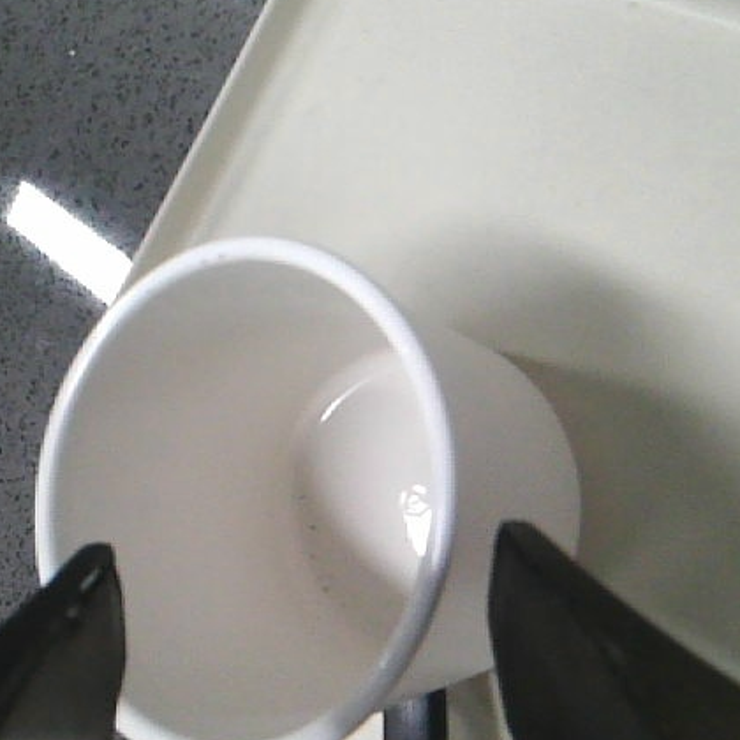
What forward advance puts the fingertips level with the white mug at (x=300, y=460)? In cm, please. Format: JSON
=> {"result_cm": 12.9}
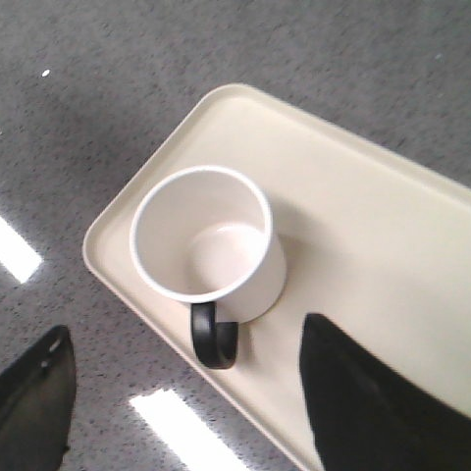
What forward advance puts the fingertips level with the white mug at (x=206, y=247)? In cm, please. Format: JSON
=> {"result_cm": 26.4}
